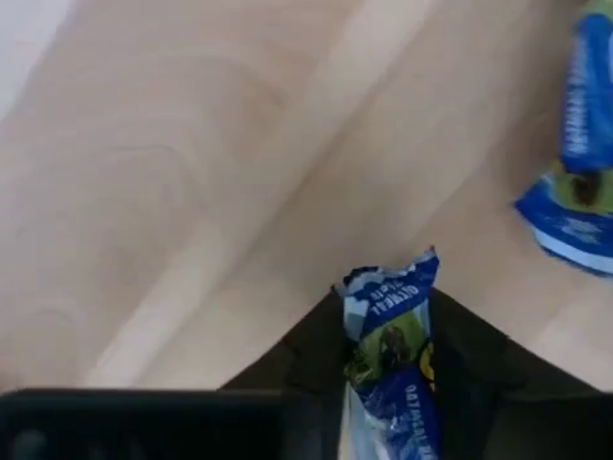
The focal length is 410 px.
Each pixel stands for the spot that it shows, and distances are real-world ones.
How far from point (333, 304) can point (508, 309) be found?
0.056 meters

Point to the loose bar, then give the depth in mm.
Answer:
(604, 152), 81 mm

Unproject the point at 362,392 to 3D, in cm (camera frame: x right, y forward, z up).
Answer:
(1.1, 8.3, -3.3)

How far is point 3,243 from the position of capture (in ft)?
0.337

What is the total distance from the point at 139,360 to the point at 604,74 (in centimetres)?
12.9

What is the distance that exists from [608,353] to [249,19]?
13.5cm

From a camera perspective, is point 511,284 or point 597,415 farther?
point 511,284

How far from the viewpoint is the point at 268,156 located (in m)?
0.100

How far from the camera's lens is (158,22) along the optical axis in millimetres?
92

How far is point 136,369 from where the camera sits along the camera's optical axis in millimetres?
113

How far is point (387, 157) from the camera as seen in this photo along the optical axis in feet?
0.332

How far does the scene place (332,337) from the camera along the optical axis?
75 millimetres

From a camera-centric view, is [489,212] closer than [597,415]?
No

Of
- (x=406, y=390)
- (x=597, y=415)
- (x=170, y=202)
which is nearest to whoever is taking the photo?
(x=597, y=415)

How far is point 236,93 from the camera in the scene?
0.316 feet

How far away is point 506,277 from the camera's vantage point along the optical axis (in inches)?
4.35

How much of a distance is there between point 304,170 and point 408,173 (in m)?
0.026

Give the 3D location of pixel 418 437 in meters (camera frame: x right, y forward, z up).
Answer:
(0.022, 0.081, -0.042)

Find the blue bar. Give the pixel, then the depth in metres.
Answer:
(388, 352), 0.082 metres
